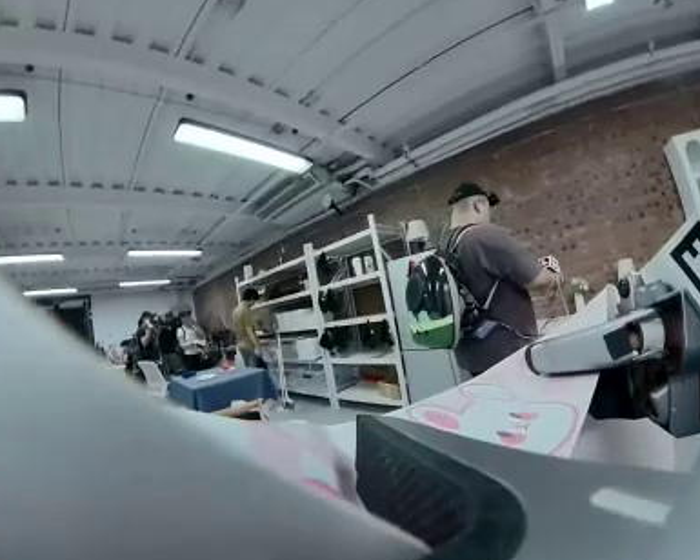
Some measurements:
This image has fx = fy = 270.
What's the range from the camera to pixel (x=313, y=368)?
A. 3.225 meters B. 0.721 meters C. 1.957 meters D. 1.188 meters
A

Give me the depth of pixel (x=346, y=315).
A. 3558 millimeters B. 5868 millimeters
A

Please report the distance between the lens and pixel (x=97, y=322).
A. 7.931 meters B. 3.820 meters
B

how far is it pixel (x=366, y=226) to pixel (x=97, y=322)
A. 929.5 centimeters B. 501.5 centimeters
B

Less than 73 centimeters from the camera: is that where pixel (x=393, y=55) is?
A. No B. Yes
A

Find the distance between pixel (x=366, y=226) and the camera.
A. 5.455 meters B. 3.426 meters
B

